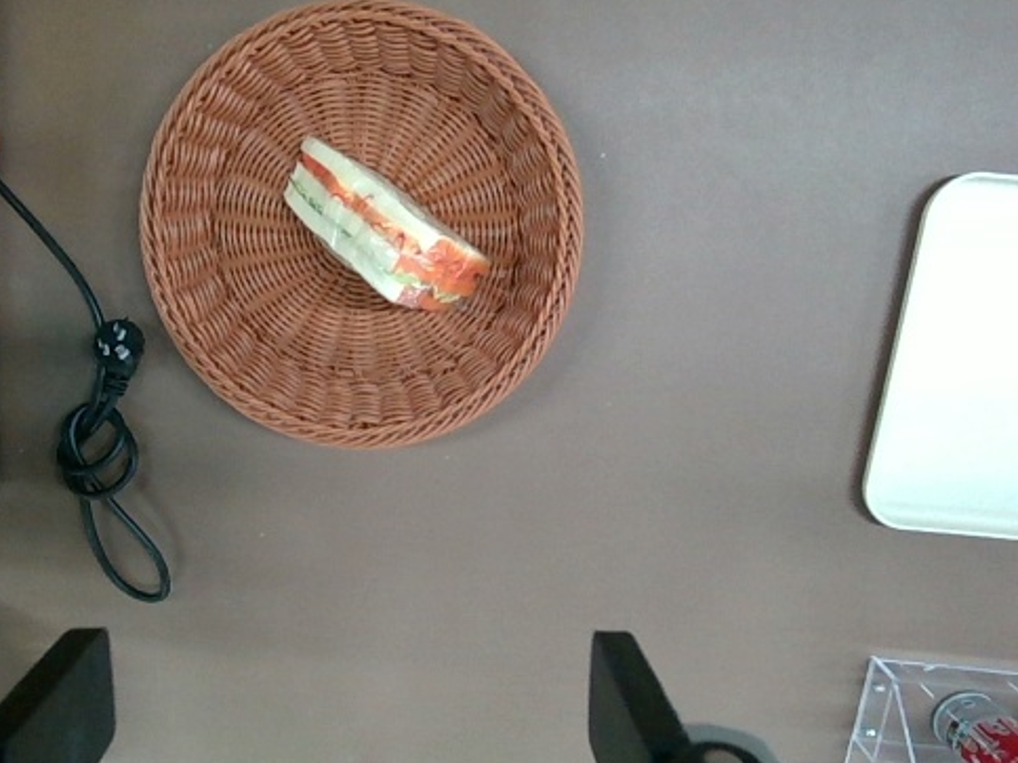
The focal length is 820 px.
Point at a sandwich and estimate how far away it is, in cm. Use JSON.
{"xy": [381, 225], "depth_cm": 48.1}
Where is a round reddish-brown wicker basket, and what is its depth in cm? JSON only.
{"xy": [247, 310], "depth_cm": 59.3}
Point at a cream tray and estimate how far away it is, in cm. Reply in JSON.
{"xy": [1000, 360], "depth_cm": 59.2}
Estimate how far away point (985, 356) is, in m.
0.591
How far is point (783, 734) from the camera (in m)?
0.669
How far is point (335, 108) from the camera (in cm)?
56.0
